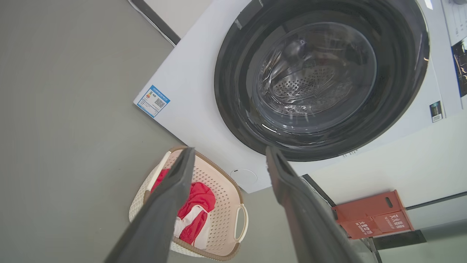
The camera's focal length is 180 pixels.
Prompt: Relative to the camera, what is the 3D location of the blue-bordered label? Give three values in cm along the axes x right, y down, z forward.
Response: (-28.5, -14.1, 64.6)

